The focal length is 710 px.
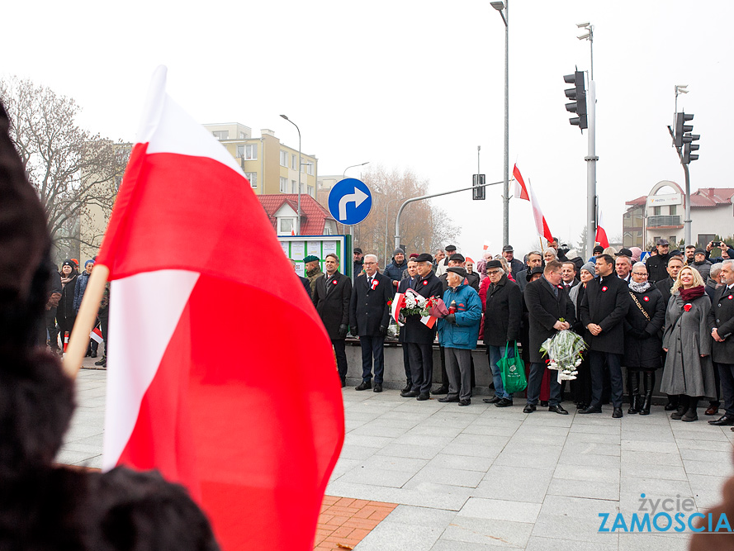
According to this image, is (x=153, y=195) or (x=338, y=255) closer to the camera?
(x=153, y=195)

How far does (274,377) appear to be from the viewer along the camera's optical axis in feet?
8.33

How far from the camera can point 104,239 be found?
2489mm

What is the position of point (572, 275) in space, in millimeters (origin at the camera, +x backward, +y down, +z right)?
(-10935, 0, 3184)

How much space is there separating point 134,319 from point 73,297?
14980mm

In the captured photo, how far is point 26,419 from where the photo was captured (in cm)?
94

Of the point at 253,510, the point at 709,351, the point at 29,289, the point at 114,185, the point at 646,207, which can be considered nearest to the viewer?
the point at 29,289

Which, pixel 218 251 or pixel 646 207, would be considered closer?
pixel 218 251

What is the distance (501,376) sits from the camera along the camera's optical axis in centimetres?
1090

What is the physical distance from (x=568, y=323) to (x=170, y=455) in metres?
8.88

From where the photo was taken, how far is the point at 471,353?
37.5 feet

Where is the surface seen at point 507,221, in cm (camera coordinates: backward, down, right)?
(-2255, -171, 448)

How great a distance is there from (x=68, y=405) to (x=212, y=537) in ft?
0.97

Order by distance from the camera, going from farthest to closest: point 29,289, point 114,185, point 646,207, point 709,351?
point 646,207
point 114,185
point 709,351
point 29,289

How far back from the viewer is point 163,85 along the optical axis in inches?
109

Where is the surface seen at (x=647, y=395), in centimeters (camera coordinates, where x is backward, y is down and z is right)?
(-1014, 172, 403)

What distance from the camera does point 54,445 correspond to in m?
0.98

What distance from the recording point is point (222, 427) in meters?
2.32

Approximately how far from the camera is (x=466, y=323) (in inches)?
426

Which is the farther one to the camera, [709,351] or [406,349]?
[406,349]

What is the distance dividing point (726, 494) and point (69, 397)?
3.76 feet

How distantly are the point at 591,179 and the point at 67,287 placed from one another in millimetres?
12019

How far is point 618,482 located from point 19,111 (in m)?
30.0
